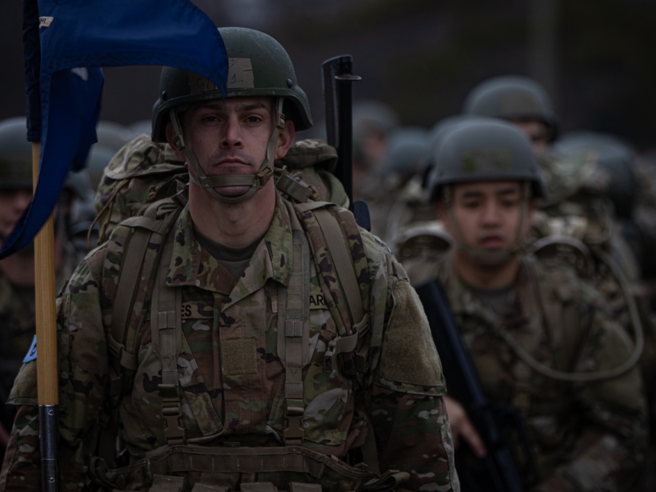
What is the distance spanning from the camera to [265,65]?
24.1 ft

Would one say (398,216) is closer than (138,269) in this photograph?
No

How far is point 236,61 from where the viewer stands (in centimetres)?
729

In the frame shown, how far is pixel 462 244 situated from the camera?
11497 mm

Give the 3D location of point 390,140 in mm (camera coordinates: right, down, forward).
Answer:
(976, -1638, 31419)

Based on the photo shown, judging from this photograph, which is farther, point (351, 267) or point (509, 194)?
point (509, 194)

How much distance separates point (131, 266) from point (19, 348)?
4.21 m

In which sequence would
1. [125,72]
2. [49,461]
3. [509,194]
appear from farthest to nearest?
[125,72]
[509,194]
[49,461]

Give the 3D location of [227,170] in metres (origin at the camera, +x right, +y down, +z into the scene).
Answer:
(-0.36, -0.27, 7.22)

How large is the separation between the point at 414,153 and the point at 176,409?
718 inches

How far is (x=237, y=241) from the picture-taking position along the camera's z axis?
7.55 metres

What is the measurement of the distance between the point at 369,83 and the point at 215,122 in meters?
52.0

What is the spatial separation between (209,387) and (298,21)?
51621 millimetres

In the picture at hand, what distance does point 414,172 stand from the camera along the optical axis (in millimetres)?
23293

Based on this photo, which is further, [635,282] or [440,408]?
[635,282]

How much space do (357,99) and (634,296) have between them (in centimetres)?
4126

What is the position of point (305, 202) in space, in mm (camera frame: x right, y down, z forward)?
(-90, -170, 7922)

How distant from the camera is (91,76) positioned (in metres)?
7.59

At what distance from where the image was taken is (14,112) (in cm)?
4359

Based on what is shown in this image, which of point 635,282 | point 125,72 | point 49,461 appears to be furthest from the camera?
point 125,72

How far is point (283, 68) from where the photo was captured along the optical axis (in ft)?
24.6

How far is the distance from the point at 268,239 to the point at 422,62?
52.2 m

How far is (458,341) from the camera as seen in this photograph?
10.8 m
